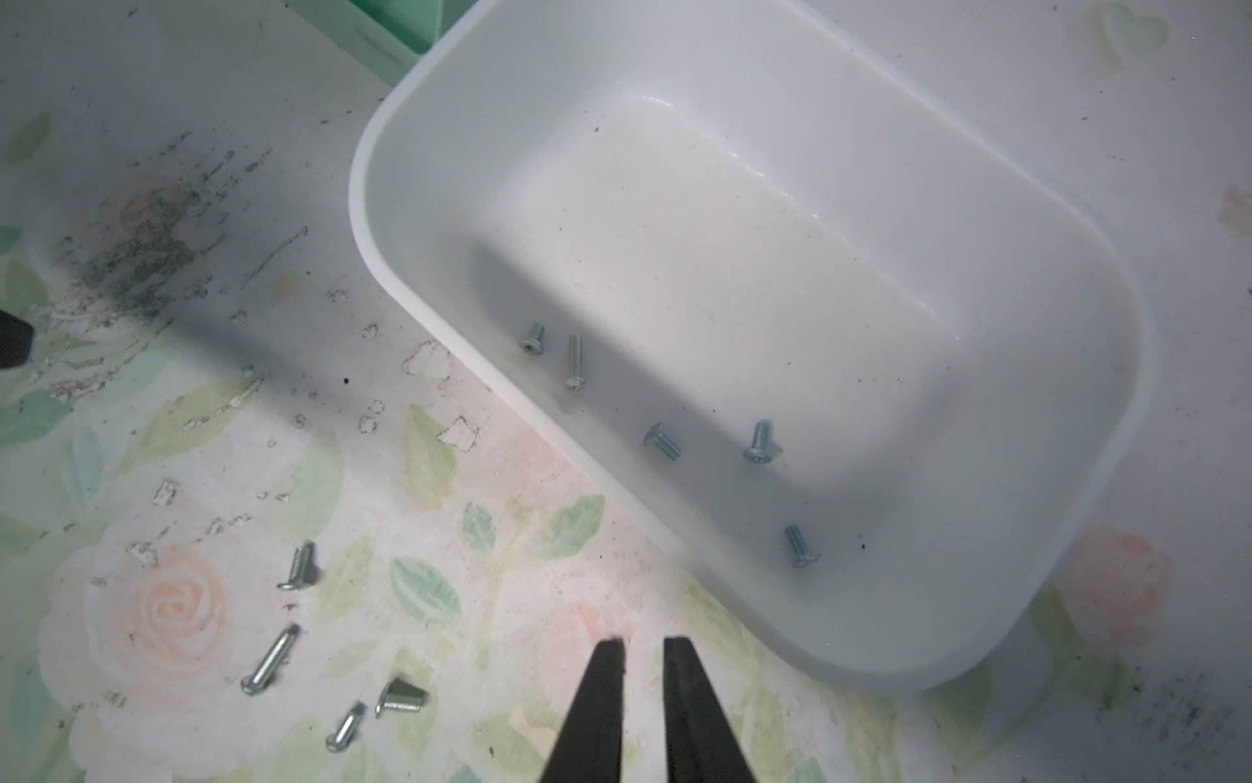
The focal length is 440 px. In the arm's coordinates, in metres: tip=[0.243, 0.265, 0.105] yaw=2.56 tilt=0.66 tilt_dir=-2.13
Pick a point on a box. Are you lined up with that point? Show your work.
Box: pixel (378, 225)
Going straight down, the gripper lands at: (636, 576)
Offset right in the image: about -0.084 m
Offset up in the image: about 0.113 m
Image right, in the arm's axes = (cos(yaw), sin(yaw)) = (cos(2.56), sin(2.56)) = (-0.836, 0.549)
Image up, in the arm's axes = (-sin(yaw), cos(yaw)) = (-0.549, -0.836)
Move = offset right * image right + offset up * image up = -0.084 * (-0.836, 0.549) + 0.113 * (-0.549, -0.836) = (0.008, -0.141) m
Goal = tip + move = (0.243, 0.265) + (0.008, -0.141) = (0.251, 0.124) m
Length of the move = sqrt(0.008^2 + (-0.141)^2) = 0.141 m
Lined up (within 0.02 m)? 0.141 >= 0.02, so no
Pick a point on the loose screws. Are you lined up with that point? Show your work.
Loose screws: pixel (269, 660)
Going straight down, the gripper lands at: (636, 576)
Offset right in the image: about -0.151 m
Offset up in the image: about -0.031 m
Image right, in the arm's axes = (cos(yaw), sin(yaw)) = (cos(2.56), sin(2.56)) = (-0.836, 0.549)
Image up, in the arm's axes = (-sin(yaw), cos(yaw)) = (-0.549, -0.836)
Move = offset right * image right + offset up * image up = -0.151 * (-0.836, 0.549) + (-0.031) * (-0.549, -0.836) = (0.143, -0.057) m
Goal = tip + move = (0.243, 0.265) + (0.143, -0.057) = (0.386, 0.208) m
Length of the move = sqrt(0.143^2 + (-0.057)^2) = 0.154 m
Lined up (within 0.02 m)? 0.154 >= 0.02, so no
